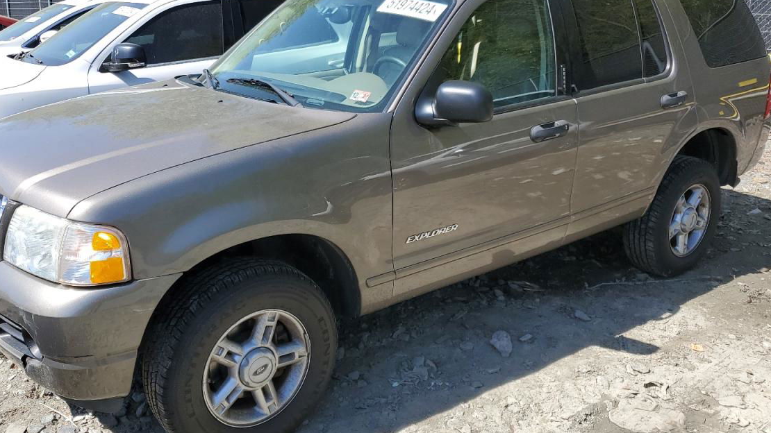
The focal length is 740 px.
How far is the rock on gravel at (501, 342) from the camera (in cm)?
391.5
